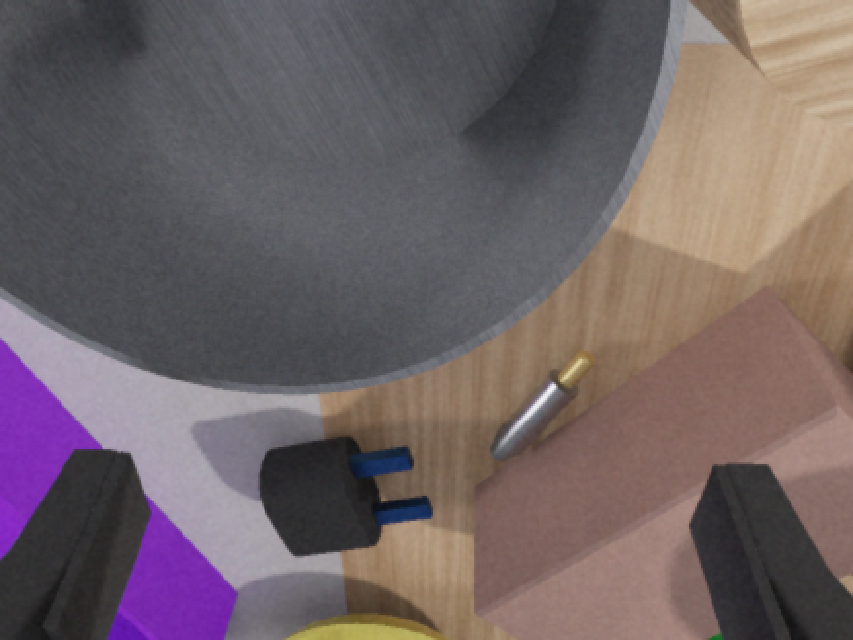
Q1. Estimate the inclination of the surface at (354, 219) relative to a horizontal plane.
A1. 88°

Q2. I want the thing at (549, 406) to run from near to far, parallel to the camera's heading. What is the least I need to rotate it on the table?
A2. 25°

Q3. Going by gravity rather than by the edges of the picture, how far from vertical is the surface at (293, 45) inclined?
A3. 90°

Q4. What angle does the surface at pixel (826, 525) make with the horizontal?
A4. 0°

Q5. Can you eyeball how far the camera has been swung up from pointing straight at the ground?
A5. 35°

